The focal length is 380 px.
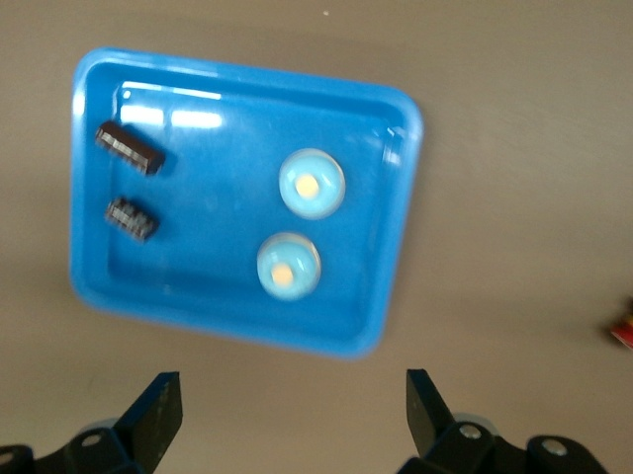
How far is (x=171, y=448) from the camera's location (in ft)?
1.55

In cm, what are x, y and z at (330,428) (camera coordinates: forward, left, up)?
(44.3, -1.4, -22.1)

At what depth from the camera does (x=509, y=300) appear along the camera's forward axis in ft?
1.28

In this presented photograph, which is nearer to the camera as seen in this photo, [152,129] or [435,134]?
[435,134]

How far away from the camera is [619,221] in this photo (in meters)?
0.36

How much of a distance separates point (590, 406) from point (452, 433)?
1.354 feet

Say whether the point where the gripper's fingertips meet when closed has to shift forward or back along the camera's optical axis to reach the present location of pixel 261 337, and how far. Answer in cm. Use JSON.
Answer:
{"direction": "forward", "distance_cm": 23.4}

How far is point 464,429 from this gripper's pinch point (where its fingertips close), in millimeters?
78

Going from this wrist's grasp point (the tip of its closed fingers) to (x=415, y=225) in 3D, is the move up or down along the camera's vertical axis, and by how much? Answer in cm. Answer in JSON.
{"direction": "up", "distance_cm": 7.3}

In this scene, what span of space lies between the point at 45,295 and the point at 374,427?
41.2 cm

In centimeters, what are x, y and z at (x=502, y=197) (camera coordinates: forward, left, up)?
(37.1, -17.9, 4.1)

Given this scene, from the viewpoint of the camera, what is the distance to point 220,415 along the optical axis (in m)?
0.46

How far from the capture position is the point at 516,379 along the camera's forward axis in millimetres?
407

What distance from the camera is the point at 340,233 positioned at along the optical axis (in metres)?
0.39

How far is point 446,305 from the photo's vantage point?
0.40 meters

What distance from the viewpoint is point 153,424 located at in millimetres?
124

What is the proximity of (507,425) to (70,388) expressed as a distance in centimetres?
51.9

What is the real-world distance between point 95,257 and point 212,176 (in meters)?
0.16

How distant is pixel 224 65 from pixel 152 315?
25.9 cm

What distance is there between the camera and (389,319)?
40.8cm

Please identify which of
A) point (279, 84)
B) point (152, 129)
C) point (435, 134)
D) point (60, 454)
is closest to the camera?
point (60, 454)

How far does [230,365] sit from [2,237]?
11.85 inches

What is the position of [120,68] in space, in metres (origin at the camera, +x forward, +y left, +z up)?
(0.357, 0.187, 0.160)

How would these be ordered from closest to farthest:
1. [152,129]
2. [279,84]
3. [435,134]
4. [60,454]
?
1. [60,454]
2. [279,84]
3. [435,134]
4. [152,129]

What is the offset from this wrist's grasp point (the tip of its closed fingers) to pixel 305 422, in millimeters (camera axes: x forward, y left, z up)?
(281, 5, -155)

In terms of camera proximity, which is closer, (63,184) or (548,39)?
(548,39)
